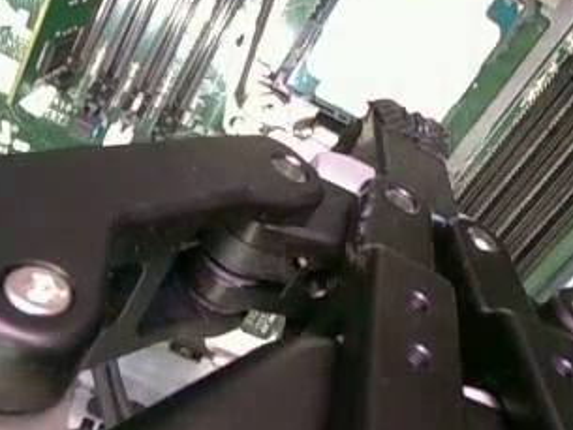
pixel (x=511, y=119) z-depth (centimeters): 21.7
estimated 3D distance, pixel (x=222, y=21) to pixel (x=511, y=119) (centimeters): 8.9
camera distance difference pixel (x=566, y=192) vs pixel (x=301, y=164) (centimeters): 11.2
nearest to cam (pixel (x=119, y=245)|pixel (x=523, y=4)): pixel (x=119, y=245)
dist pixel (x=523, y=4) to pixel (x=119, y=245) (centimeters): 14.7
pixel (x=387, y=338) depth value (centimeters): 8.2
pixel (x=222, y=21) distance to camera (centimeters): 20.8
